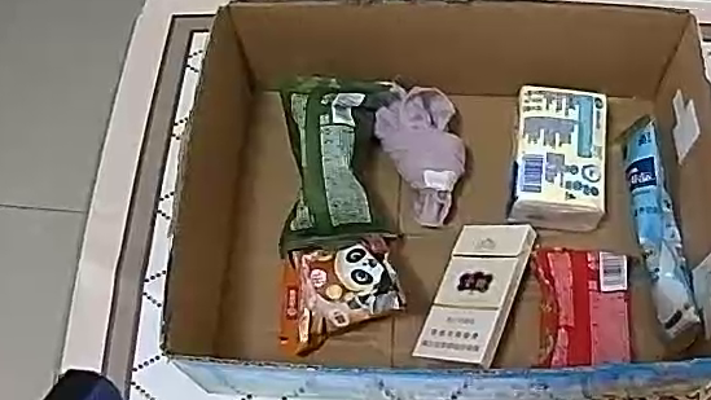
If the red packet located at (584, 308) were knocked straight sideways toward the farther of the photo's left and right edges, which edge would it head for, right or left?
Left

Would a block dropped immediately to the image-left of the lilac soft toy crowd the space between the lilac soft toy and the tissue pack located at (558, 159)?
No

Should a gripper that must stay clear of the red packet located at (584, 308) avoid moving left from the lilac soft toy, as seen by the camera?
No

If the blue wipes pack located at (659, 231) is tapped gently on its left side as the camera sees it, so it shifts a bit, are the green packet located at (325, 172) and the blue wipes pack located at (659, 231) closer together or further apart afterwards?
Further apart

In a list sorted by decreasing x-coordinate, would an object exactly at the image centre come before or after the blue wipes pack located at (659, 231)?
After

